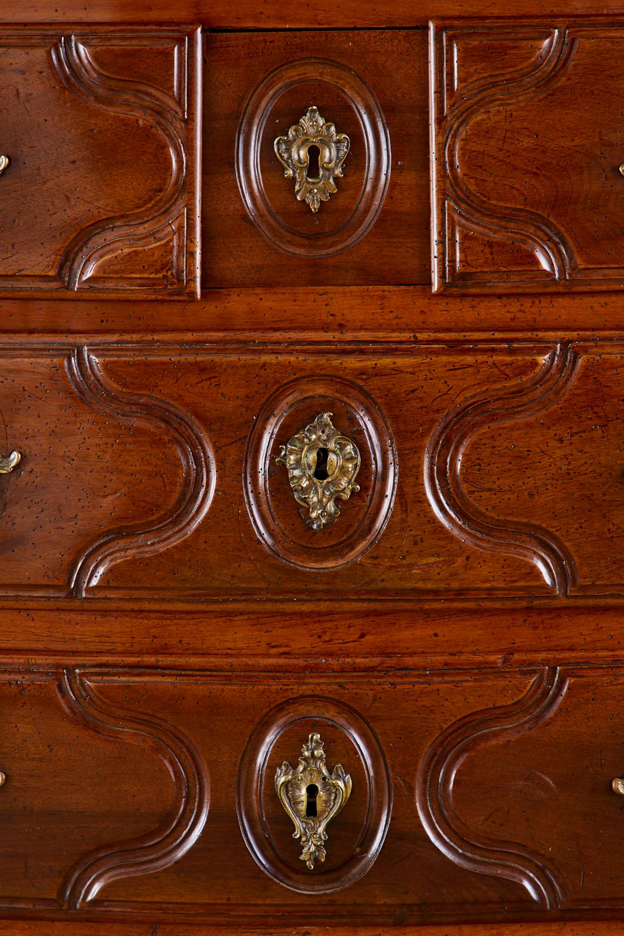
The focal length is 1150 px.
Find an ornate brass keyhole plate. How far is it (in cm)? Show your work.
Position in the image: (312, 798)
Endpoints: (312, 735), (313, 870)
Size in the image = √((313 − 312)² + (870 − 735)²) = 135 px
Actual size ≈ 9.5 cm
Distance = focal length × actual size / size in the image = 1150 × 9.5 / 135 = 80.9 cm
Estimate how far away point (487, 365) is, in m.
0.825
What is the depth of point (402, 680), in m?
0.825
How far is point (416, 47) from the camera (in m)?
0.822
